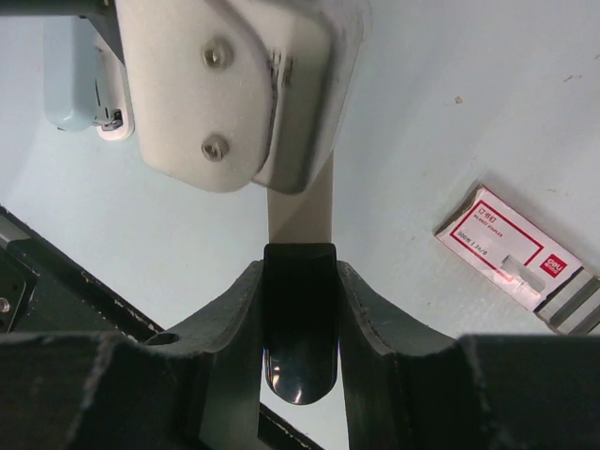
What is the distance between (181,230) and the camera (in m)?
0.280

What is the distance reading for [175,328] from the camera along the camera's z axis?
0.270 ft

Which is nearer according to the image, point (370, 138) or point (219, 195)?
point (370, 138)

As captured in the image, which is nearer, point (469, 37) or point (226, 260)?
point (469, 37)

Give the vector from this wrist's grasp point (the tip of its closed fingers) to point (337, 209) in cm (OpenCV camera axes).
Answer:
(2.3, -2.9, 9.5)

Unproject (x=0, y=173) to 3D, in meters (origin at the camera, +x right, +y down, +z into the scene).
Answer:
(-0.274, -0.049, 0.327)

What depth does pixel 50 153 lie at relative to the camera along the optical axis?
308mm

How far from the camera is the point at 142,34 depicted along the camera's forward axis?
0.074m

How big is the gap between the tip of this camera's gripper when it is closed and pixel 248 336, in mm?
70

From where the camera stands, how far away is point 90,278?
1.032 feet

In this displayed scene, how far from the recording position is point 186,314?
28.8cm

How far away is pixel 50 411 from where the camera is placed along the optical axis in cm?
3.0

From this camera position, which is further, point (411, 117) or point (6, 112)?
point (6, 112)

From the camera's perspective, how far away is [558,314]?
0.694 ft

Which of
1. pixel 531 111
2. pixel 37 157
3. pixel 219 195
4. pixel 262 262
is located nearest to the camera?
pixel 262 262

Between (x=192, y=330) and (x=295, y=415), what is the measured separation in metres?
0.224

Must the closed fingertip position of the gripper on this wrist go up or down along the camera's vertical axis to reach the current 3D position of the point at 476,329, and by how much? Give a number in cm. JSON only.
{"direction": "down", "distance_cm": 4.7}

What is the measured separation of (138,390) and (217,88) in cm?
6.3

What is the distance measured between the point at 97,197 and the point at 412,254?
0.253m

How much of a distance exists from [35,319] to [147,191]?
17.0 centimetres

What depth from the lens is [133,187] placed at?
0.288m

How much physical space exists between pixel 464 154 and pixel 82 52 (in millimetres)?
253

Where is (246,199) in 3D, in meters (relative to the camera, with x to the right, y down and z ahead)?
(-0.041, -0.020, 0.262)

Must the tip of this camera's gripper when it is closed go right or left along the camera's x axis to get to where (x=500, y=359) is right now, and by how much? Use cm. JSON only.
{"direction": "right", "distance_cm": 1.9}

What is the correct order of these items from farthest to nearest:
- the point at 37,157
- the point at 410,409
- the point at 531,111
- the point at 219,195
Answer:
the point at 37,157, the point at 219,195, the point at 531,111, the point at 410,409

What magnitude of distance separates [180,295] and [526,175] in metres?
0.253

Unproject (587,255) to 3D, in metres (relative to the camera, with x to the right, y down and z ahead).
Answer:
(0.161, 0.016, 0.207)
